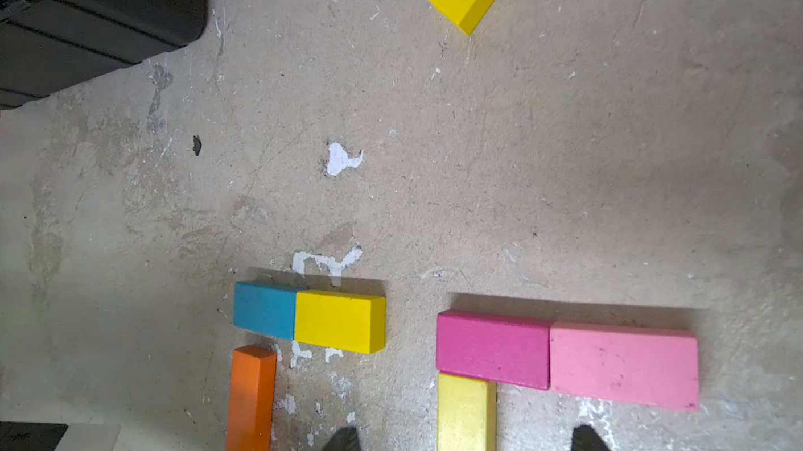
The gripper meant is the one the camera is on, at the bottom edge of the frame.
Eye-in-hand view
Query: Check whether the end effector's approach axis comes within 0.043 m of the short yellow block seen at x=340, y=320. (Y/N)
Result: N
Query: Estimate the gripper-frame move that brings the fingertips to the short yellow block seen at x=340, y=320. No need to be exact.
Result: Left 0.07 m, down 0.06 m and forward 0.12 m
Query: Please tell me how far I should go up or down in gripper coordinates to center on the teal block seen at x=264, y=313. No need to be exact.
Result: Down 0.08 m
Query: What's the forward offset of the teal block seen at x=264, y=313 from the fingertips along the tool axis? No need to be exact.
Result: 0.15 m
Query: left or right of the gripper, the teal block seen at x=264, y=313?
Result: Left
